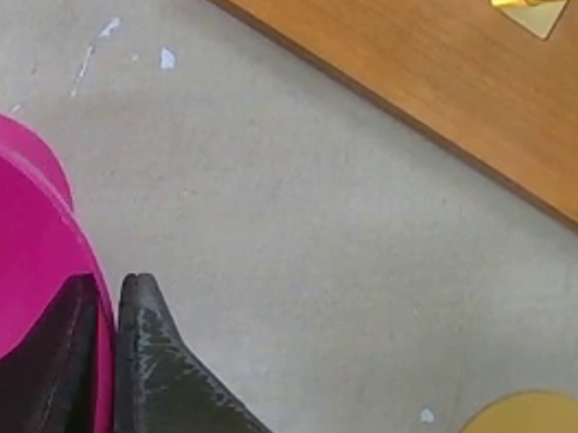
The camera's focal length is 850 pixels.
Give me the range from the camera to the point at (106, 211).
(a) 286 mm
(b) 161 mm
(c) 510 mm
(a) 286 mm
the depth at the point at (110, 224)?
(a) 175 mm
(b) 288 mm
(c) 473 mm
(b) 288 mm
For this image, determine the depth of the point at (29, 197).
(a) 143 mm
(b) 205 mm
(c) 419 mm
(d) 293 mm
(a) 143 mm
How much distance separates the camera from the point at (331, 16)?
(a) 281 mm
(b) 1013 mm
(c) 431 mm
(d) 661 mm
(a) 281 mm
Range to the point at (456, 416)?
(a) 339 mm
(b) 181 mm
(a) 339 mm
The point at (29, 197) is how far from the point at (149, 193)?
(a) 147 mm
(b) 224 mm
(a) 147 mm
Need depth of the point at (399, 114) from the camera.
(a) 302 mm
(b) 505 mm
(c) 108 mm
(d) 181 mm
(a) 302 mm
